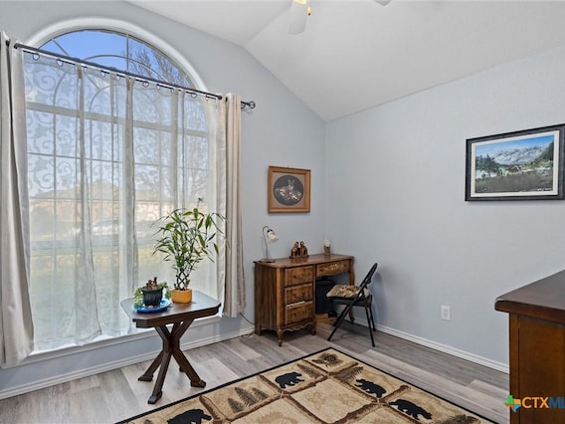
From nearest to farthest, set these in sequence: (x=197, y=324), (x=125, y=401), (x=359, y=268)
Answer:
(x=125, y=401)
(x=197, y=324)
(x=359, y=268)

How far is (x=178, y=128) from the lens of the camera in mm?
2758

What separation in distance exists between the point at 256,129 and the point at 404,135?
1.49 metres

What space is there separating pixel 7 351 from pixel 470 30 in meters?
3.83

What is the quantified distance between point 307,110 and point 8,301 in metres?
3.28

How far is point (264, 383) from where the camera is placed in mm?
2303

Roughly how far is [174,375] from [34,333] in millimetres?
1006

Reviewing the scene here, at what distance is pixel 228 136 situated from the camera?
3.01m

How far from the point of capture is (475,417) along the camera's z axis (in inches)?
77.3

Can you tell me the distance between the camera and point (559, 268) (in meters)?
2.29

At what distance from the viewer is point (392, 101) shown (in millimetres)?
3301

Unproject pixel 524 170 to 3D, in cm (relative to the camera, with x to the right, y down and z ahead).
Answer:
(178, -30, 244)

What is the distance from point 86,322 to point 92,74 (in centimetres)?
183

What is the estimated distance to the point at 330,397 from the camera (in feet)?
7.05

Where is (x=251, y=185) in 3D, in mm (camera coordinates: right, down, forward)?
(-329, -274, 3326)

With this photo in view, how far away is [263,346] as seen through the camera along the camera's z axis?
299 centimetres

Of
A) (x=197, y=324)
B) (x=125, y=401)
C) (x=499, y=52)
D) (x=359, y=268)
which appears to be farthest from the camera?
(x=359, y=268)

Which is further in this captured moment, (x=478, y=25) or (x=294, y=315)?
(x=294, y=315)

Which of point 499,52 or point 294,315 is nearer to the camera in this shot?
point 499,52

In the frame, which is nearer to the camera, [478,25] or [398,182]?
[478,25]

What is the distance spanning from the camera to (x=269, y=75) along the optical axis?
3495 mm

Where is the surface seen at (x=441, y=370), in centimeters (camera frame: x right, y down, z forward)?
(123, 124, 256)

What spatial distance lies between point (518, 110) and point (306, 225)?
2203 mm
